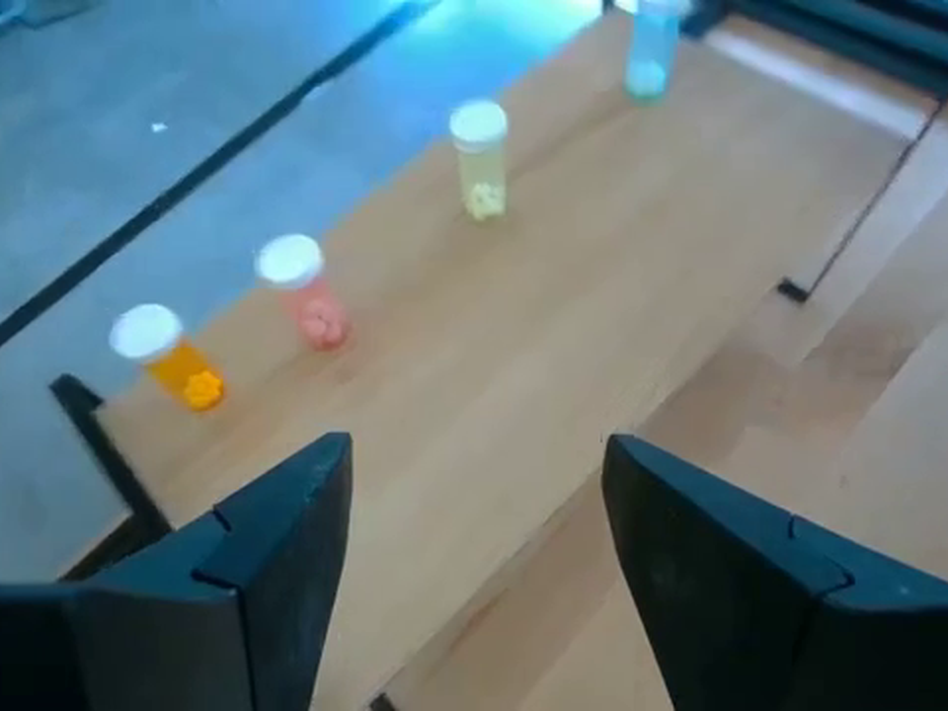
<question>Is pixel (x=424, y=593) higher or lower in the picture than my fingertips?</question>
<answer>lower</answer>
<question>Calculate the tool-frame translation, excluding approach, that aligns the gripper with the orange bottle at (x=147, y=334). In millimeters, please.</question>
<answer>126 mm to the left, 26 mm down</answer>
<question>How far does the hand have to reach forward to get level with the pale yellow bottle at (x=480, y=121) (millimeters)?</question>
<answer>224 mm</answer>
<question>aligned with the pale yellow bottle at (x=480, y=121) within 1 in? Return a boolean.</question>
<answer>false</answer>
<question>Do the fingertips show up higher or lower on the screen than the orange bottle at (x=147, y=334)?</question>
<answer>lower</answer>
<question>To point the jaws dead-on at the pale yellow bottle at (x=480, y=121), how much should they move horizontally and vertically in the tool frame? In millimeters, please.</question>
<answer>19 mm to the right, 60 mm up</answer>
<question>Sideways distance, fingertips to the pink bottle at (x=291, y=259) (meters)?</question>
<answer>0.066 m to the left</answer>
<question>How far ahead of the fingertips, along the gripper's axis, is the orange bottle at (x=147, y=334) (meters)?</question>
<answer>0.162 m</answer>
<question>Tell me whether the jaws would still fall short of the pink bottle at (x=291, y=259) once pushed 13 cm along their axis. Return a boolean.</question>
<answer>true</answer>
